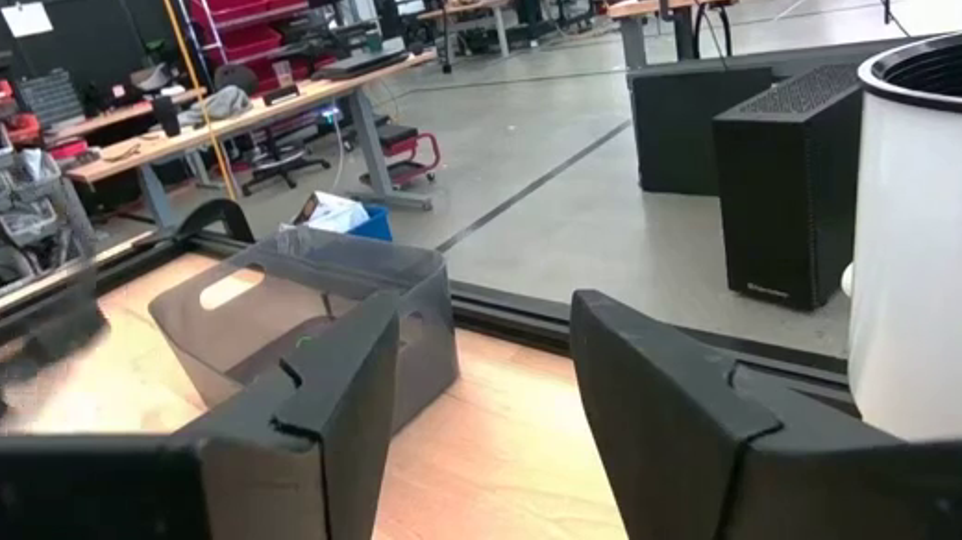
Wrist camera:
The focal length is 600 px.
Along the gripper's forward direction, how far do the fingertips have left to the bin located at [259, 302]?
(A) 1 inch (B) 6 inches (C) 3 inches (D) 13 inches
D
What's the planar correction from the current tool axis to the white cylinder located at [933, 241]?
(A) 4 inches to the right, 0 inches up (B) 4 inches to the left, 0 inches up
A
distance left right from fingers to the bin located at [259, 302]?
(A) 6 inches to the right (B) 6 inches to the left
B
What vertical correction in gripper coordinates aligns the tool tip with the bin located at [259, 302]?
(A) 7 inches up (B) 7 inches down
B
